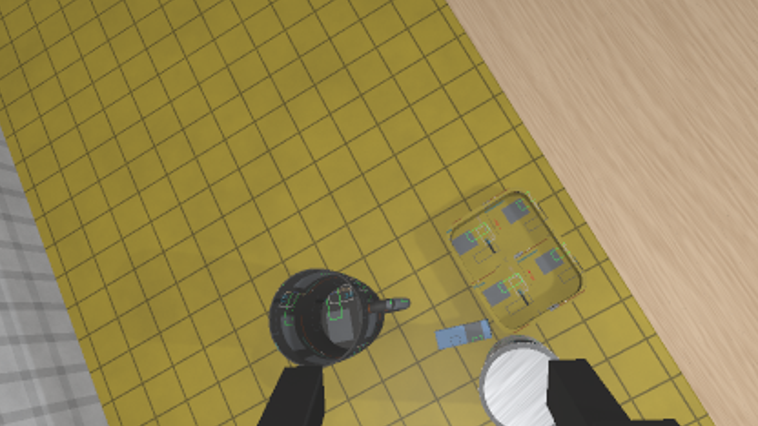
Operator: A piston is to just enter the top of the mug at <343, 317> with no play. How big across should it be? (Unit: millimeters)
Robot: 79
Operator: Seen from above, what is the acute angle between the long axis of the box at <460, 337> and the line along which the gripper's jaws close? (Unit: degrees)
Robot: 12
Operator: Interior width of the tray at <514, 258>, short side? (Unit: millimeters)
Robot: 86
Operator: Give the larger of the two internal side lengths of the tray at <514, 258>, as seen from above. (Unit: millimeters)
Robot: 113
